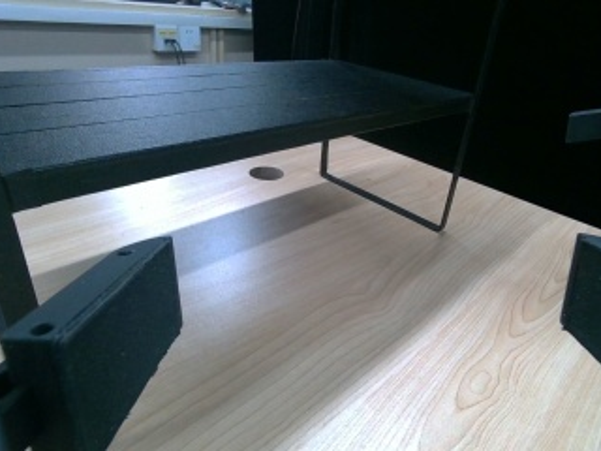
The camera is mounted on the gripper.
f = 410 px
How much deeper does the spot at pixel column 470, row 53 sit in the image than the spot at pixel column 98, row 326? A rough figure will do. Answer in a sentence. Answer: Depth-wise, the spot at pixel column 470, row 53 exceeds the spot at pixel column 98, row 326 by 997 millimeters.
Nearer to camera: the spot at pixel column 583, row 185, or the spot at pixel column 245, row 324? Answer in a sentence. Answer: Weighing the spot at pixel column 583, row 185 against the spot at pixel column 245, row 324 for camera distance, the nearer is the spot at pixel column 245, row 324.
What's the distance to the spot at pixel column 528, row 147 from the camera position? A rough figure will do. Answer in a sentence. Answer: The distance between the lens and the spot at pixel column 528, row 147 is 977 millimeters.
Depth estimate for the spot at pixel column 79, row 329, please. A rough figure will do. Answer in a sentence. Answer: The camera is separated from the spot at pixel column 79, row 329 by 63 millimeters.
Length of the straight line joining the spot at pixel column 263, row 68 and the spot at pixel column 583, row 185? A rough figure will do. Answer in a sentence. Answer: As the crow flies, the spot at pixel column 263, row 68 to the spot at pixel column 583, row 185 is 840 millimeters.
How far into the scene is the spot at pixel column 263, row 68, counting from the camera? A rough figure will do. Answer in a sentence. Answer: The camera is separated from the spot at pixel column 263, row 68 by 434 millimeters.
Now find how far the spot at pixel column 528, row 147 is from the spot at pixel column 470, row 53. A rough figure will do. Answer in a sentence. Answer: The segment joining the spot at pixel column 470, row 53 and the spot at pixel column 528, row 147 has a length of 303 millimeters.
